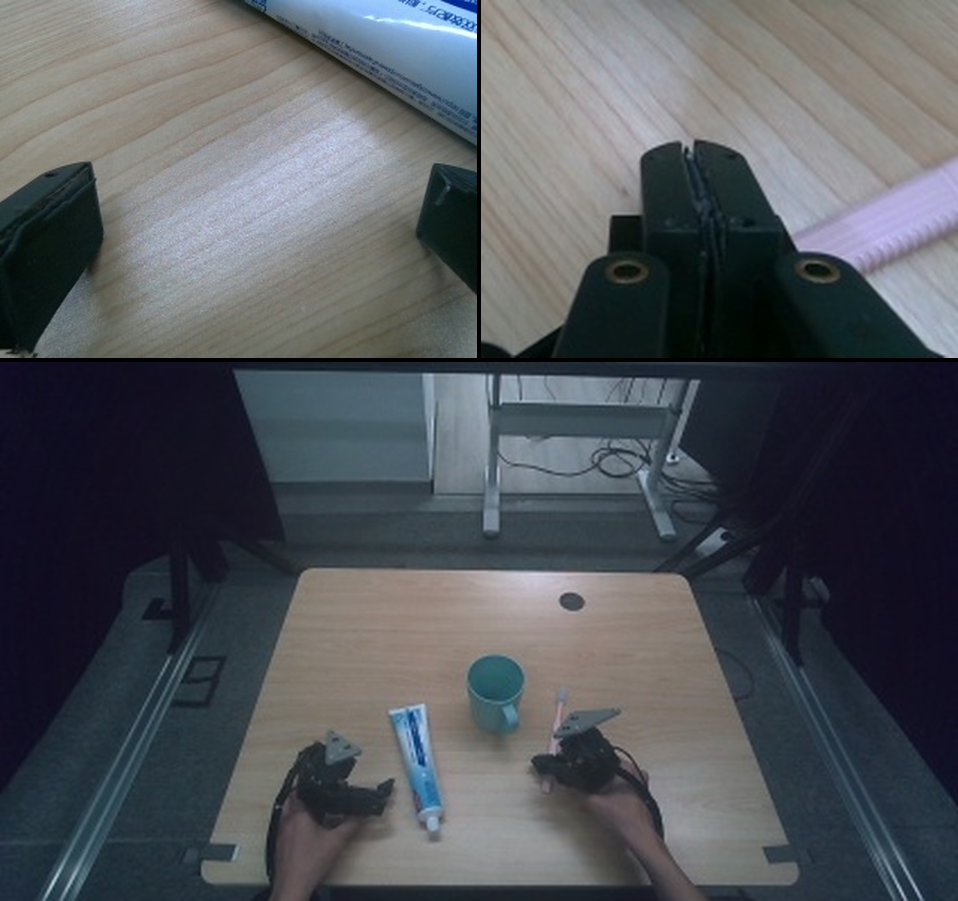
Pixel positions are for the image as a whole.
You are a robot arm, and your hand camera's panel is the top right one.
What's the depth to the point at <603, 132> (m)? 0.124 meters.
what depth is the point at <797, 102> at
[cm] 12.6 centimeters.
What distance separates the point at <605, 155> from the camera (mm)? 121 millimeters.
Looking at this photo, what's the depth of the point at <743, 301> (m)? 0.076 meters.
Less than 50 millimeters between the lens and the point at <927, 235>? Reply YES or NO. NO.
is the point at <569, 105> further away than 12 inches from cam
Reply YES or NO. NO.
